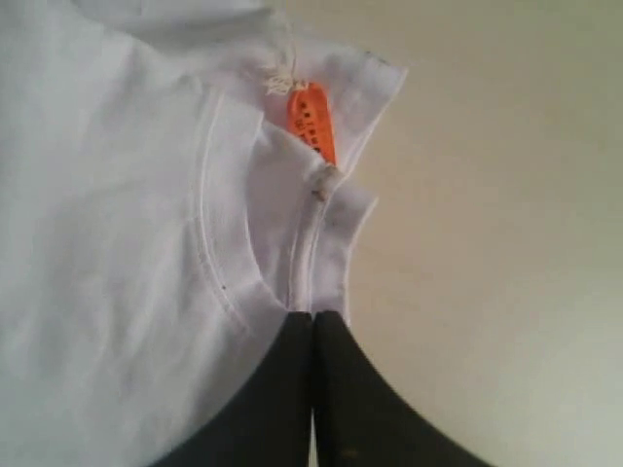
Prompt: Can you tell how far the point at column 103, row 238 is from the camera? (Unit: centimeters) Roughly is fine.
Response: 20 cm

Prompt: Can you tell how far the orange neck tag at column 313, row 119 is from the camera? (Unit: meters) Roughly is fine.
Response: 0.21 m

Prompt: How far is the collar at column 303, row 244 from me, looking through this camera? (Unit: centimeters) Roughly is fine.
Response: 20 cm

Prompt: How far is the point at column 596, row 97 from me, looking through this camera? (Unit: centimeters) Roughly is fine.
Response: 28 cm

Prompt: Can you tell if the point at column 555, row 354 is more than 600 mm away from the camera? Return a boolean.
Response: false

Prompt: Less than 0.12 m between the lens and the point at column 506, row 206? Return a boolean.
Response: false

